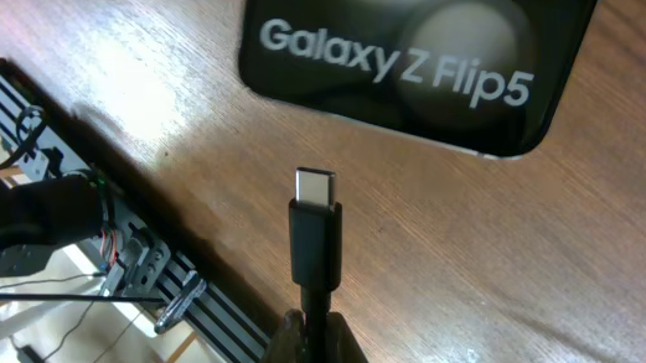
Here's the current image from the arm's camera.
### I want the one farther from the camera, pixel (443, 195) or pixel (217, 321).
Pixel (217, 321).

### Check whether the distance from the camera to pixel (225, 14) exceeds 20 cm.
Yes.

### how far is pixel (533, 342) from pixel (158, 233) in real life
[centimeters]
32 cm.

